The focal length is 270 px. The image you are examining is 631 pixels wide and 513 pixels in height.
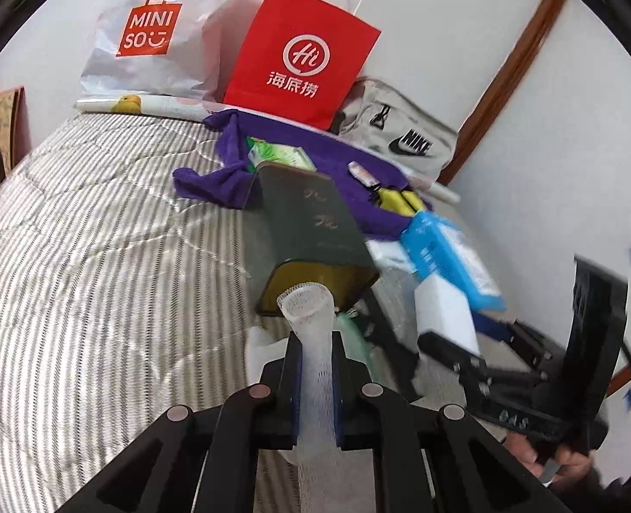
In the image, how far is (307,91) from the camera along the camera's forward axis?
438 mm

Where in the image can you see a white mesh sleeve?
[313, 361]

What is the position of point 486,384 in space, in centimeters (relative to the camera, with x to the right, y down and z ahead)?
(10.4, 7.6, 12.3)

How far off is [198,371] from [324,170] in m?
0.345

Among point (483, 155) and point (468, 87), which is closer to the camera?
point (468, 87)

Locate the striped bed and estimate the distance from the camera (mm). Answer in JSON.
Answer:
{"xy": [102, 274], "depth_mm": 146}

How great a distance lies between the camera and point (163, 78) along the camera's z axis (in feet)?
0.952

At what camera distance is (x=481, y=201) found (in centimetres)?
71.5

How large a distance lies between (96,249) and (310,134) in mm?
371

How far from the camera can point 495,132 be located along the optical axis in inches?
25.61

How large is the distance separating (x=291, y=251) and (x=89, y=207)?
0.199 m

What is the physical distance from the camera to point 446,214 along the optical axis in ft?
1.946

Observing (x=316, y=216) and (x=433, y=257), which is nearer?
(x=316, y=216)

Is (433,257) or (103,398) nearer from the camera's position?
(103,398)

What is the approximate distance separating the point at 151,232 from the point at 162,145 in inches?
6.43

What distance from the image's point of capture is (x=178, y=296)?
0.550ft

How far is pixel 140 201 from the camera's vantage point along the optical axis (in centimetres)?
20.8

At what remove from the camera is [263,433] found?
60 millimetres

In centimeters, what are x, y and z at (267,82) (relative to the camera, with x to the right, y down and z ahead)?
(-8.6, -32.2, 40.6)
